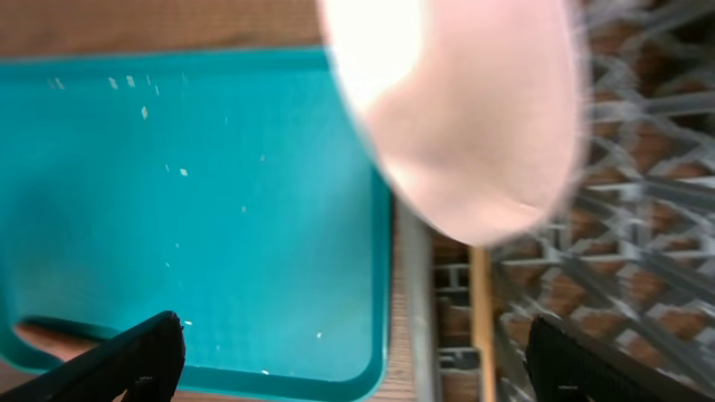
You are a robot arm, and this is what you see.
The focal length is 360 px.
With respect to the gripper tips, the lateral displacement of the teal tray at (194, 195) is 142 millimetres to the left.
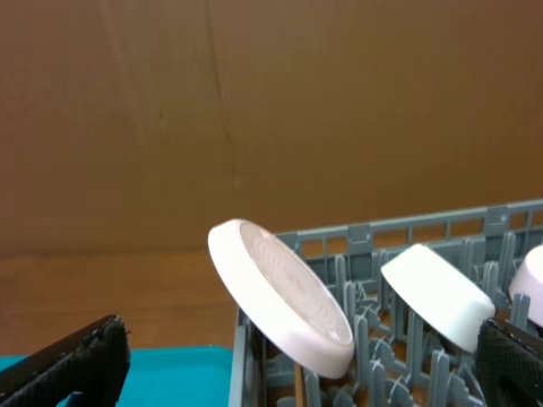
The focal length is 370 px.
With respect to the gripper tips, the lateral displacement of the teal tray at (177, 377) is 139 millimetres to the left.
